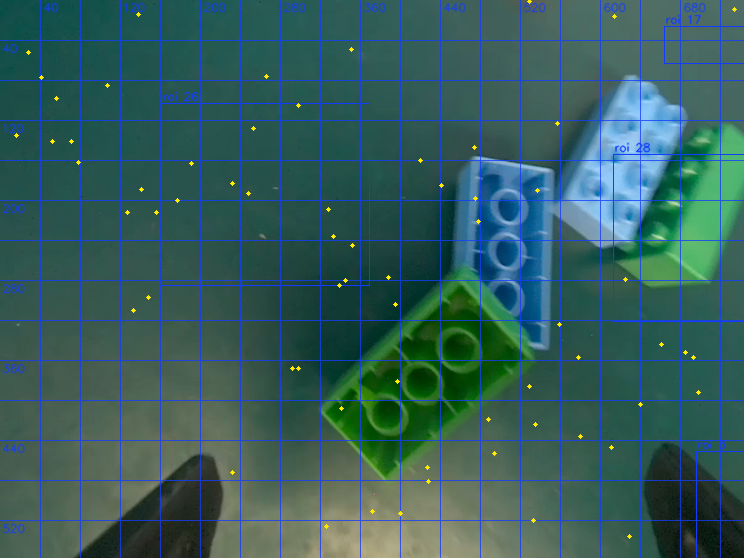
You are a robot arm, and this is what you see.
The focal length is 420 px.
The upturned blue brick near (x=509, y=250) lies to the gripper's right.
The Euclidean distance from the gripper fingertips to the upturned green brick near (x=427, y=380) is 46 millimeters.
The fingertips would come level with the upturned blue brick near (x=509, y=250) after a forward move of 80 millimeters.
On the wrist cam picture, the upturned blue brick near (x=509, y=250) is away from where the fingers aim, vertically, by 7 millimeters up.
